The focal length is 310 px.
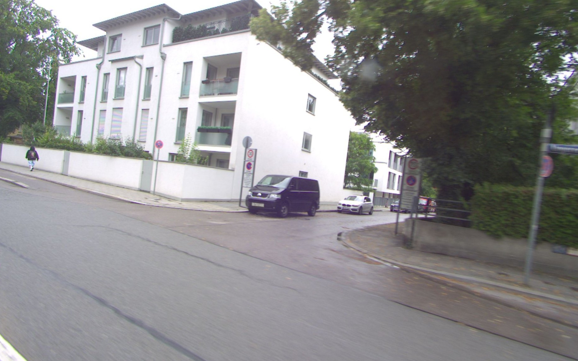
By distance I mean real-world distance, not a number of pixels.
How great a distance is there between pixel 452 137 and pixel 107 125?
2377 cm

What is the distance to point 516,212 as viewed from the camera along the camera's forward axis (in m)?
7.87

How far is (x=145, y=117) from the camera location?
22.2 m

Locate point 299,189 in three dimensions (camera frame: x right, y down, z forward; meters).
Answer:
(0.51, 0.44, 15.02)

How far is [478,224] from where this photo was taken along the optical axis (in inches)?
327

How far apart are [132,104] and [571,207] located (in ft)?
79.1

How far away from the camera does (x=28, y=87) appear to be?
32985 millimetres

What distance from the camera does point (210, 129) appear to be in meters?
18.6

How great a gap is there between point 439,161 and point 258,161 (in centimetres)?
1173

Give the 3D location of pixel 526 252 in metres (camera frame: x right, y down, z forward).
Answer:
(6.01, 1.75, 7.81)

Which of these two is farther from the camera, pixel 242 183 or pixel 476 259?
pixel 242 183

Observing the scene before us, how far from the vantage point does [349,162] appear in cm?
3353

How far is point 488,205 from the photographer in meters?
8.11

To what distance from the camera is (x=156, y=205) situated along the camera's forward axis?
13089mm

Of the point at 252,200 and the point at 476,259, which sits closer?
the point at 476,259

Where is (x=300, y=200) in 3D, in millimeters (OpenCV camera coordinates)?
(534, 937, 14781)

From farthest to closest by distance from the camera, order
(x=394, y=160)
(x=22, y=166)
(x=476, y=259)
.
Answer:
(x=394, y=160)
(x=22, y=166)
(x=476, y=259)

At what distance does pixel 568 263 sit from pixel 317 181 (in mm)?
19300

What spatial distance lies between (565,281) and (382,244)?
4.27 m

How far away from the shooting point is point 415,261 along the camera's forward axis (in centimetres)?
772

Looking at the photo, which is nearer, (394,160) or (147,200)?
(147,200)

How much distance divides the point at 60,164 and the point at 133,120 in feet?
17.9

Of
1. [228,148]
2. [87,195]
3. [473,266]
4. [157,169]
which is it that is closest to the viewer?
[473,266]
